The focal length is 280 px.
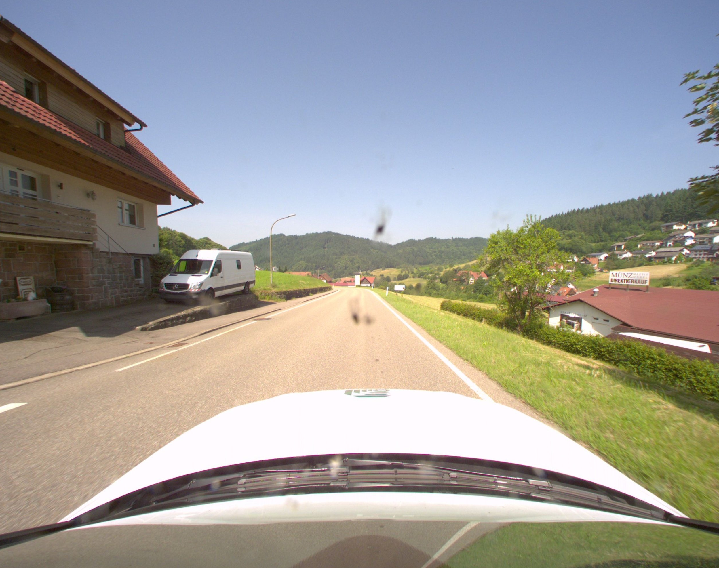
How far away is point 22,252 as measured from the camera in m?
9.05

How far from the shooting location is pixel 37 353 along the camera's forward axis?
599 cm

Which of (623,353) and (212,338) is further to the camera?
(623,353)

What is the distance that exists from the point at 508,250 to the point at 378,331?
1416 cm

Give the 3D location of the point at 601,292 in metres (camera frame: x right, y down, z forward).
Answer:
(30.59, 1.01, 34.77)

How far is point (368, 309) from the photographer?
52.6ft

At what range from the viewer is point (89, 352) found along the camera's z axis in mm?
6378

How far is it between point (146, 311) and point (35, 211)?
425 centimetres

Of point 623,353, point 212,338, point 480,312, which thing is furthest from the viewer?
point 480,312

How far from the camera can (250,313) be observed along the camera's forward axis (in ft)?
46.8

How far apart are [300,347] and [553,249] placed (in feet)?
62.9

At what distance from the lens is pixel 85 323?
8461 millimetres

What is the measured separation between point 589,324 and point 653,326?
5.66 metres

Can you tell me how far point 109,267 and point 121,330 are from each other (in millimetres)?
4880

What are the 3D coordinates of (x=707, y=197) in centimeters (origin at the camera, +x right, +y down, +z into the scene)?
(461, -113, 363)

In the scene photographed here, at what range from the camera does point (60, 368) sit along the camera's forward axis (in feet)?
17.3

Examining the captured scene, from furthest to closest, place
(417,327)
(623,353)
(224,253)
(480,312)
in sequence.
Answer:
(480,312) > (623,353) > (224,253) > (417,327)

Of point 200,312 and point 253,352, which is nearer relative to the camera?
point 253,352

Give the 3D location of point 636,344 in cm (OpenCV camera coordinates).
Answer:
(1583, 339, 1570)

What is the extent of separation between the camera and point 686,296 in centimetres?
2781

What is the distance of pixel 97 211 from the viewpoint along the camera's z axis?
11.7m

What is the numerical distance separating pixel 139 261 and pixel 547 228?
24.5m

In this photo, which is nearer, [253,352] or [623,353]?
[253,352]
